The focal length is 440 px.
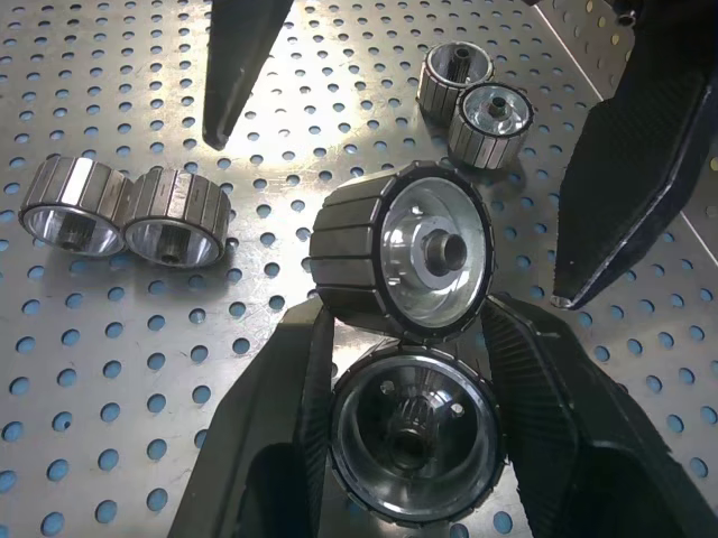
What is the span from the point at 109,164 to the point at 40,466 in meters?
0.123

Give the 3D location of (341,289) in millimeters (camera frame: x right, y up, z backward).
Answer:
(-4, -4, -90)

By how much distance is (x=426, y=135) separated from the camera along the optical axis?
218mm

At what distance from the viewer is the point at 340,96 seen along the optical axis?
0.227 metres

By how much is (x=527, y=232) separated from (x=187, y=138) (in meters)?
0.160

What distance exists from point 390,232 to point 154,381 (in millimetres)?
104

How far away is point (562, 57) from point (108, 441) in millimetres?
296

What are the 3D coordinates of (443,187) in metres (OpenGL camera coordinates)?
(0.018, 0.018, -0.095)

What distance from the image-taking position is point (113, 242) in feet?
0.530

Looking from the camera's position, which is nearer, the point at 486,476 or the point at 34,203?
the point at 486,476

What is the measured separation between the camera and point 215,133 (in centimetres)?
7.8

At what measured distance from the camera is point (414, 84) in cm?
23.9

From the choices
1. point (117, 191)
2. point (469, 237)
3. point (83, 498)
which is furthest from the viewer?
point (117, 191)

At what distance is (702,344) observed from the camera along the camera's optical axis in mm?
176

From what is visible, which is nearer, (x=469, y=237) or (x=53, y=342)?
(x=469, y=237)

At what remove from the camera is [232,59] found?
76 mm

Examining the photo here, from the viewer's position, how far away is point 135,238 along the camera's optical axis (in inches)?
6.10

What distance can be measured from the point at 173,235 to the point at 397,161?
10.5cm

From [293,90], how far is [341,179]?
6.5 centimetres

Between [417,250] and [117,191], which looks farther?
[117,191]

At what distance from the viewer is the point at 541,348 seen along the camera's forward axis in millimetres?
81

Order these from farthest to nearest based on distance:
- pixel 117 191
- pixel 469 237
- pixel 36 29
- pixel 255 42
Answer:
pixel 36 29
pixel 117 191
pixel 469 237
pixel 255 42

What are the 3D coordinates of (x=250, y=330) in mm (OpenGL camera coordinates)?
(-39, -22, -160)
